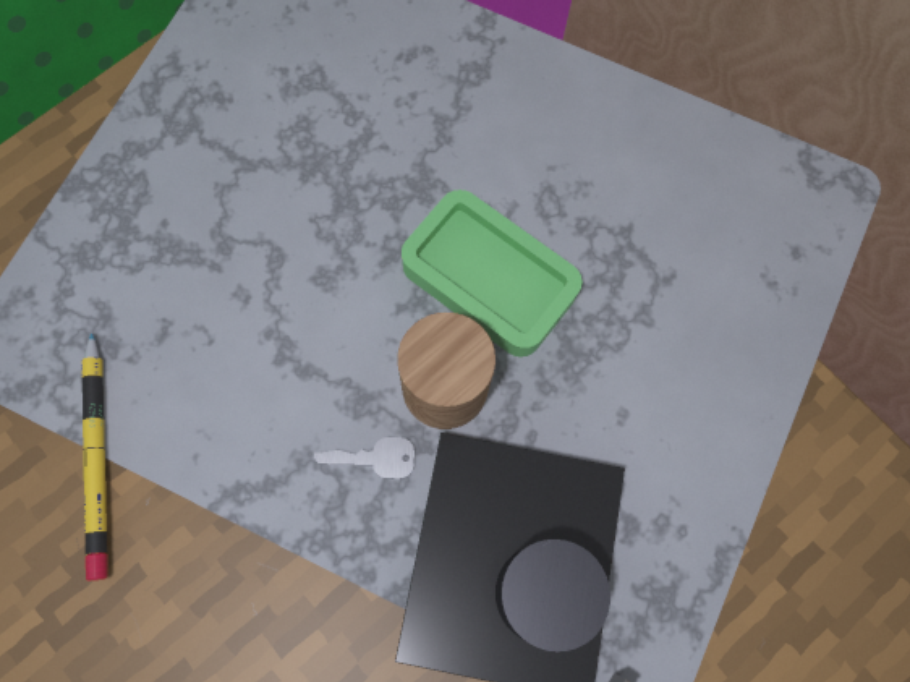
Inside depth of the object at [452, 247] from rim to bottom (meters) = 0.010
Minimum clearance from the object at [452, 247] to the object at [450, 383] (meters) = 0.014
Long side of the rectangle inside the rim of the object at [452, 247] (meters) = 0.079
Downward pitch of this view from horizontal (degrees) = 72
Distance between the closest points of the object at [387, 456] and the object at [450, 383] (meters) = 0.013
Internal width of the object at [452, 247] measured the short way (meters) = 0.042
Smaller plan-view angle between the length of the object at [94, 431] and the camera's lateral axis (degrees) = 82
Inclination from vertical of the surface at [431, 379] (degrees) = 90
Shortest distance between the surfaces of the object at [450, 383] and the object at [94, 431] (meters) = 0.165
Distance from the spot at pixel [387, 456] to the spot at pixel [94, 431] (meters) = 0.159
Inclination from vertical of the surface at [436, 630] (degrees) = 90
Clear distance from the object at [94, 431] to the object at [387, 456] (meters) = 0.112
